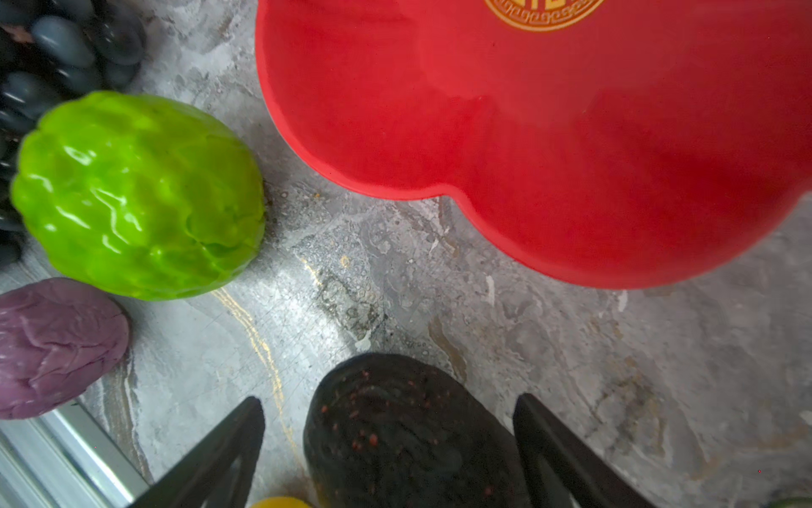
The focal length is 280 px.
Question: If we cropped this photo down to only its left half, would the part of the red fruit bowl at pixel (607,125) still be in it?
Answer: no

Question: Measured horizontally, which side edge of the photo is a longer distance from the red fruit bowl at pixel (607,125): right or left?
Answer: left

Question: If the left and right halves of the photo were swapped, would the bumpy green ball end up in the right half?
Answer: yes

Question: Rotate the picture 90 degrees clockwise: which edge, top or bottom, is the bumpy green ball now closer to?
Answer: top

